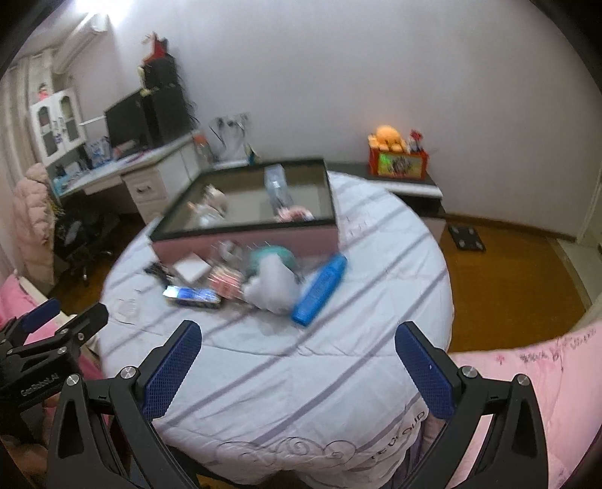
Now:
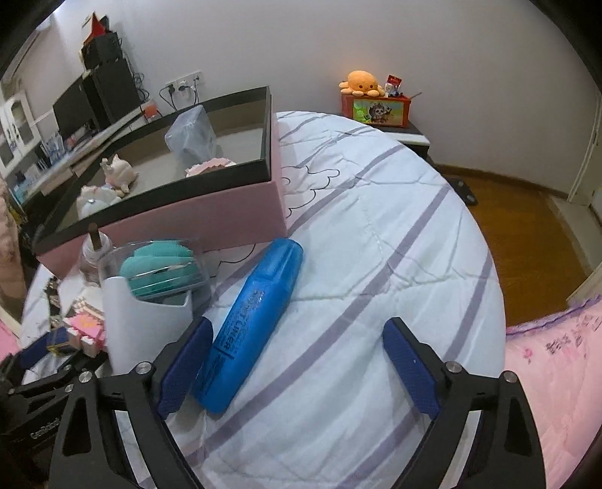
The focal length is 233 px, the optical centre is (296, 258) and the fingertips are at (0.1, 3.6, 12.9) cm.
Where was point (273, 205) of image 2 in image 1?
[335, 237]
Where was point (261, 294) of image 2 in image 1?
[330, 276]
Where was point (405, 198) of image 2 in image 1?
[400, 239]
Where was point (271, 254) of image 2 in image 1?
[335, 260]
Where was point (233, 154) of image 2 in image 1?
[300, 200]
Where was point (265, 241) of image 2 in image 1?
[327, 255]
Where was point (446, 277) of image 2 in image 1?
[415, 277]
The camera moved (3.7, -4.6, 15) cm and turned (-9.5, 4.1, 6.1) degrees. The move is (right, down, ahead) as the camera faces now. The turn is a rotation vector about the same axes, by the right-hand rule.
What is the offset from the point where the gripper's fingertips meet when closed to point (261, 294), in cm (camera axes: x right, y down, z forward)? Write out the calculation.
Match in image 1: (330, 276)
Lens distortion: small
Without the rotation = (330, 276) rotated by (9.5, -4.1, -6.1) degrees = (313, 235)
Shift in y = 235 − 294 = -59 px
Pixels from centre = 235 − 258 = -23 px
Depth = (focal length × move down − pixels from centre × move ahead) / shift = (233 × (-4.6) − (-23) × 15) / (-59) = (-1071.8 − (-345)) / (-59) = -726.8 / (-59) = 12.3 cm
Right of the camera = (x − centre x) × depth / focal length = (261 − 296) × 12.3 / 233 = -1.8 cm
Down from the camera = (y − centre y) × depth / focal length = (294 − 258) × 12.3 / 233 = 1.9 cm
Offset = (right, down, depth) − fingertips = (-1.8, 1.9, 12.3) − (0.1, 3.6, 12.9) = (-1.9, -1.7, -0.6) cm
Would the fingertips close on that exact spot? maybe
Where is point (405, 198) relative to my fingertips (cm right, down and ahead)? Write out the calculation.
Match in image 1: (400, 239)
Lens distortion: too large to triangulate
Depth ≈ 16.4 cm
Right of the camera ≈ 8.6 cm
Down from the camera ≈ -4.7 cm
Offset = (right, down, depth) − fingertips = (8.6, -4.7, 16.4) − (0.1, 3.6, 12.9) = (8.5, -8.3, 3.5) cm
Would the fingertips close on that exact spot? no
